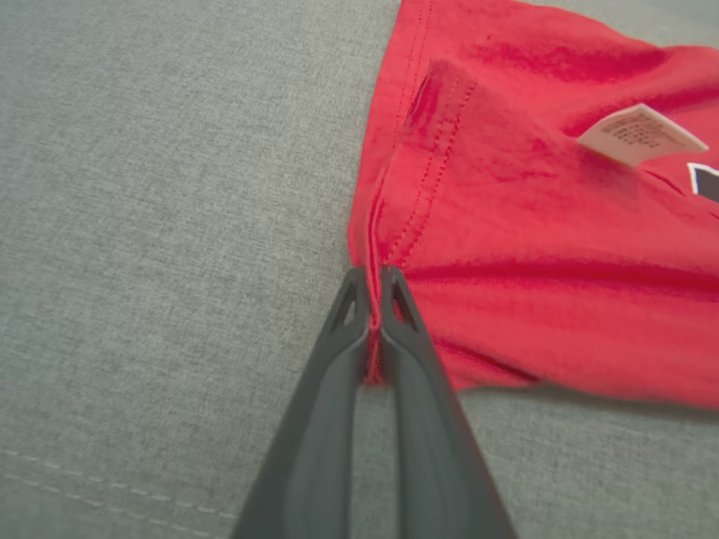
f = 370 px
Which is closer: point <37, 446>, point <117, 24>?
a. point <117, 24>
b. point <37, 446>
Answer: b
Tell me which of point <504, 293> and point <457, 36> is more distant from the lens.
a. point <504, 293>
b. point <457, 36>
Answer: b
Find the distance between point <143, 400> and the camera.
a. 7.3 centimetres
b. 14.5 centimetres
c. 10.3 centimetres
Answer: c
